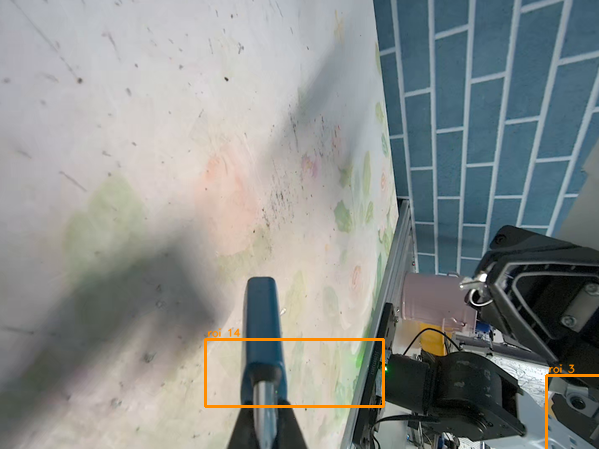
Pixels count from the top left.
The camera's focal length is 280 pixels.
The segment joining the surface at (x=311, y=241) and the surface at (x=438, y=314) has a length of 428mm.
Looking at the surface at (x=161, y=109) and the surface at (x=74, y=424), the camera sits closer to the surface at (x=74, y=424).
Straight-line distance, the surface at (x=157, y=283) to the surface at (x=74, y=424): 50mm.
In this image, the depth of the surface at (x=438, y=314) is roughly 545mm.
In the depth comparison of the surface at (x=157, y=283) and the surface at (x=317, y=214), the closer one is the surface at (x=157, y=283).
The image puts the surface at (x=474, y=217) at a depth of 566mm.
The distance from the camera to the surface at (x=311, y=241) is 225mm.
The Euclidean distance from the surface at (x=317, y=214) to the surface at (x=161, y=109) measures 146mm.
